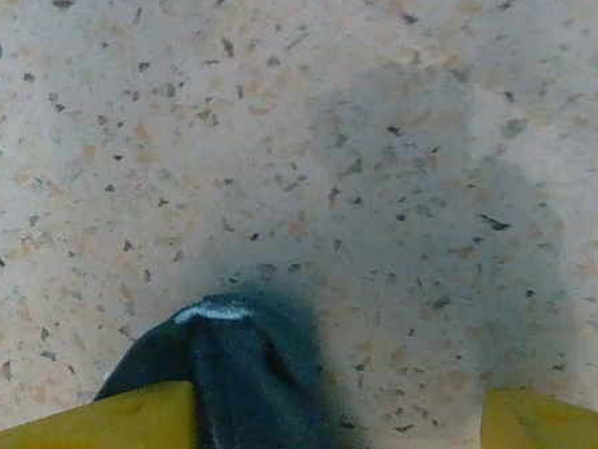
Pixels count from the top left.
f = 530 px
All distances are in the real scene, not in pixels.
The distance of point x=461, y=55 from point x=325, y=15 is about 2.4 cm.
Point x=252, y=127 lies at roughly 9.4 cm from the camera.
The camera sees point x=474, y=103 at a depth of 8.7 cm.
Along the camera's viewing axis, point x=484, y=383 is 9.5 cm out.
